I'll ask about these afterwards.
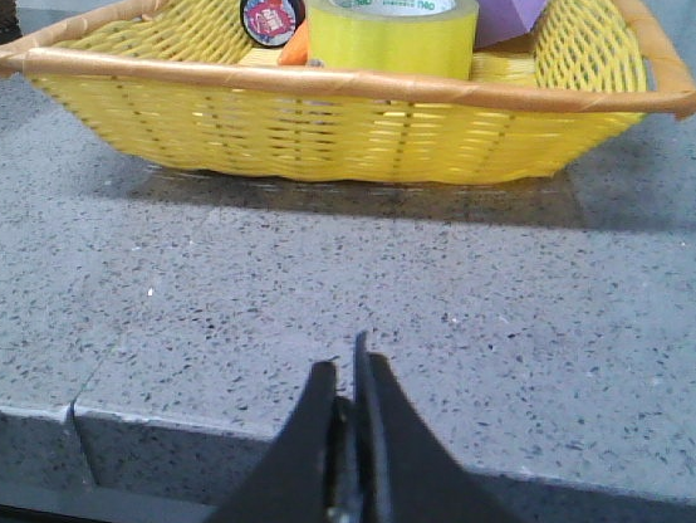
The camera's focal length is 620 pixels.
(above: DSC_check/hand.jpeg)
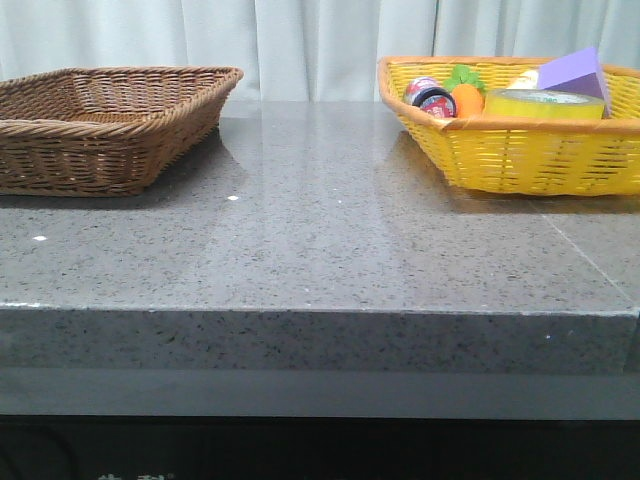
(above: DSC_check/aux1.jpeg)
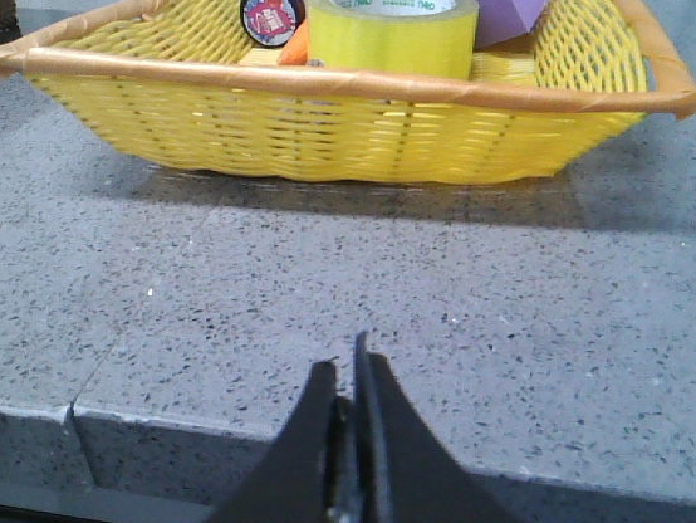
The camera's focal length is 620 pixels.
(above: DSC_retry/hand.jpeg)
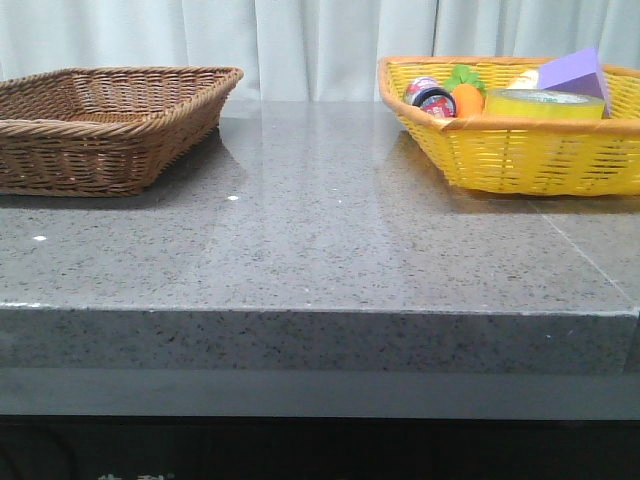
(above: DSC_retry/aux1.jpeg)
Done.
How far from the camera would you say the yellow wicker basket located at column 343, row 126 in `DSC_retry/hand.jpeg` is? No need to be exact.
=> 26 cm
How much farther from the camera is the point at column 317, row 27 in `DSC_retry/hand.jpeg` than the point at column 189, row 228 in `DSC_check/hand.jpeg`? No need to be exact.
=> 10 cm
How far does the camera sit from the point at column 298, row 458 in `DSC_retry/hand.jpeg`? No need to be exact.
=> 8 cm
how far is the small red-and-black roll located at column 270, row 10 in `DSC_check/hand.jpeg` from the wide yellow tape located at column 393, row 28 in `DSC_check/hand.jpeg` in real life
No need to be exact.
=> 14 cm
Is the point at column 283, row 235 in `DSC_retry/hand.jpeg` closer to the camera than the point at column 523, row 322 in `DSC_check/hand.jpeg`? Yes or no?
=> no
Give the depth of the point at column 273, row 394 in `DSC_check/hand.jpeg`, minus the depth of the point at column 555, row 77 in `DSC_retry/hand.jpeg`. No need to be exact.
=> -18 cm
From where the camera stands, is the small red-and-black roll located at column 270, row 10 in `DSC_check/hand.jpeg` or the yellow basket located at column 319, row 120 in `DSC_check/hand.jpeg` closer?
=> the yellow basket
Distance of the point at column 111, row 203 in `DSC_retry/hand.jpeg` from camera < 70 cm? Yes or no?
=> yes
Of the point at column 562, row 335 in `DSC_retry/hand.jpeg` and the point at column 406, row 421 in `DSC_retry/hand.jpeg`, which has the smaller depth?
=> the point at column 406, row 421 in `DSC_retry/hand.jpeg`
